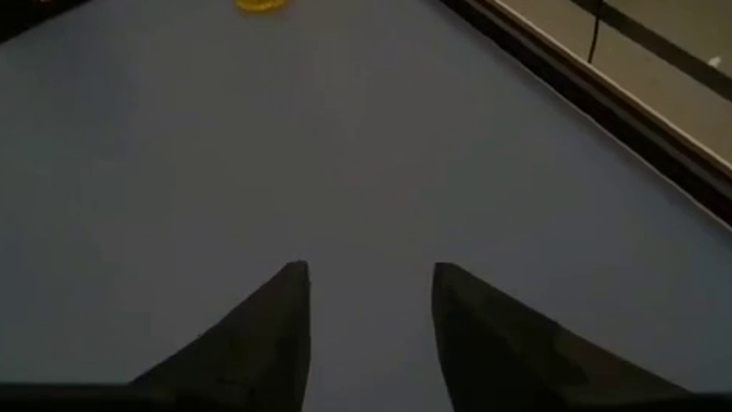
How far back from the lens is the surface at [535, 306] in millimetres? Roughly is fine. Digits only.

325

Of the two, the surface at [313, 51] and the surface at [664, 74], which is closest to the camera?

surface at [313, 51]

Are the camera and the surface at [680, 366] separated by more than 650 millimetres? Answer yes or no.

no

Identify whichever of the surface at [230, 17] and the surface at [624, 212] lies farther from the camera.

surface at [230, 17]

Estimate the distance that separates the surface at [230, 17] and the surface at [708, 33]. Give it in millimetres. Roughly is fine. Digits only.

1629

